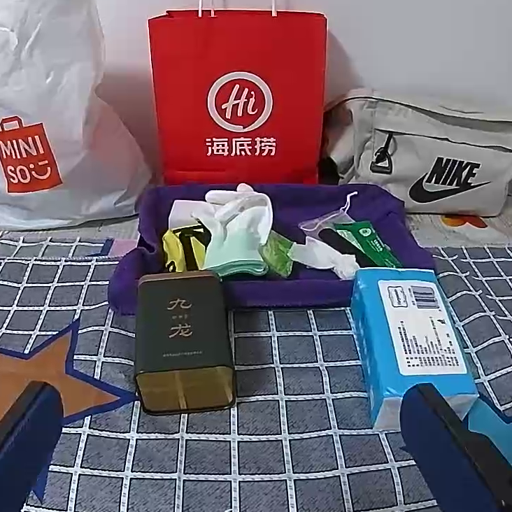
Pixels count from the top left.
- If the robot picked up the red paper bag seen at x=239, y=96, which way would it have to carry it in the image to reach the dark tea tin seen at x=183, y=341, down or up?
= down
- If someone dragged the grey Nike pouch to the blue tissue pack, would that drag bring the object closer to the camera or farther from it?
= closer
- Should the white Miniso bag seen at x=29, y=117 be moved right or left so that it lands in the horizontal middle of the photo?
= right
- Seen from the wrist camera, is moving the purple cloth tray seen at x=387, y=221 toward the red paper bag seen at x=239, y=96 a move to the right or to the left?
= left
